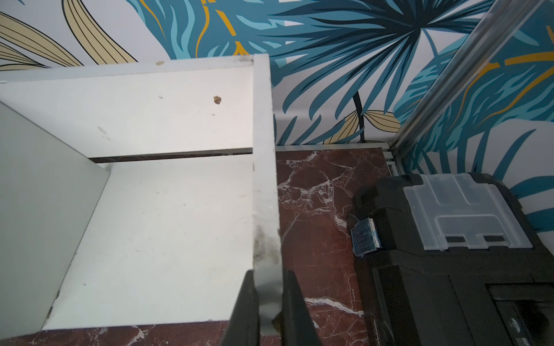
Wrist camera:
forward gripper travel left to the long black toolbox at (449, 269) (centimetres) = 9.5
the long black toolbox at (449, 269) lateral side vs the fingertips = right
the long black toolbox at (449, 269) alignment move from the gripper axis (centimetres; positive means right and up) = 20.7, -11.1
